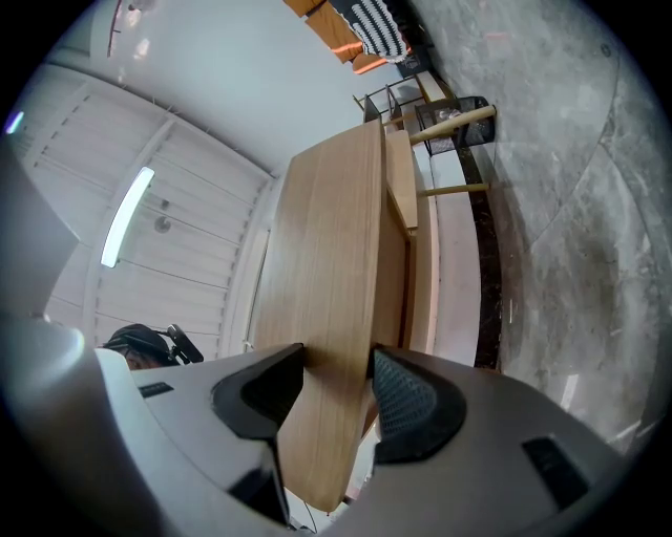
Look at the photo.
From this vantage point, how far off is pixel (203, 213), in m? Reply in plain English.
In this image, the depth of pixel (203, 213) is roughly 1.84m.
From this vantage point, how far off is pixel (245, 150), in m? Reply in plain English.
In this image, the depth of pixel (245, 150) is roughly 2.02m.
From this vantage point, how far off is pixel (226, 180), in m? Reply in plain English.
In this image, the depth of pixel (226, 180) is roughly 2.07m.
